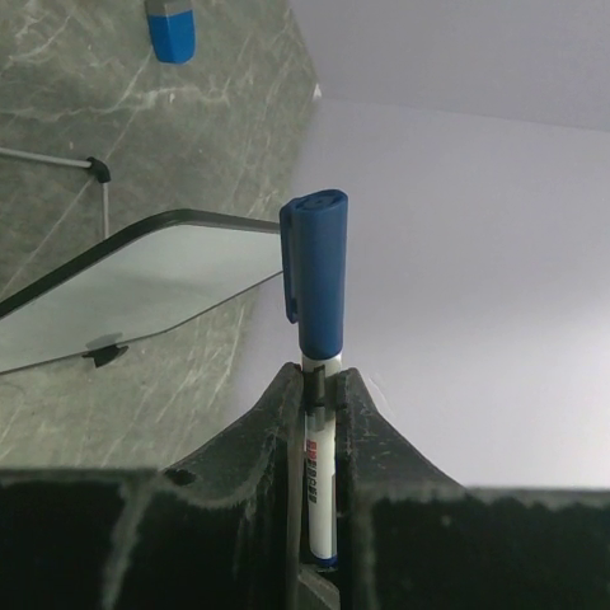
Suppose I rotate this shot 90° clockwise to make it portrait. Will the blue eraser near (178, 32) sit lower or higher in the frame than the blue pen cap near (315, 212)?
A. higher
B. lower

A

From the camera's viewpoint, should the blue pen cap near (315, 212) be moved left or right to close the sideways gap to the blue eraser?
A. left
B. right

A

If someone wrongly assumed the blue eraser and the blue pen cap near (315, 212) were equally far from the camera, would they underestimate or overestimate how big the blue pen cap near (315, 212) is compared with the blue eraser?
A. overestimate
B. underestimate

A

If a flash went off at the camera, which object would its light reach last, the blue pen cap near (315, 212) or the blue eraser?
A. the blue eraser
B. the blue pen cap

A

